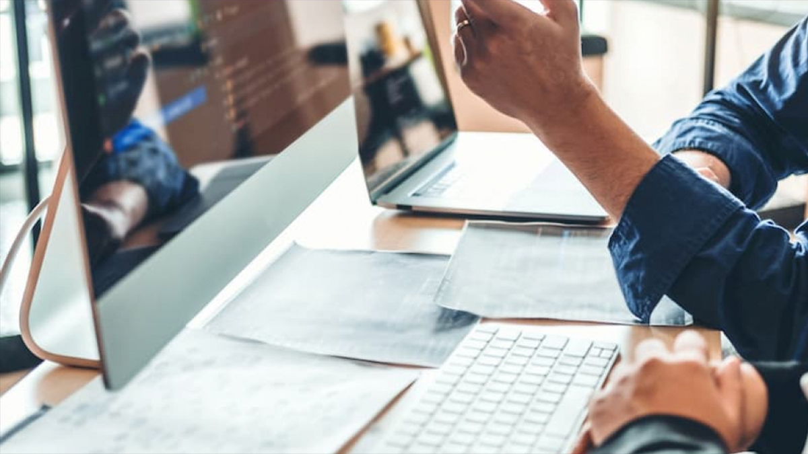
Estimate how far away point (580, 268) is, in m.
0.997
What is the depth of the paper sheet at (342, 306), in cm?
93.5
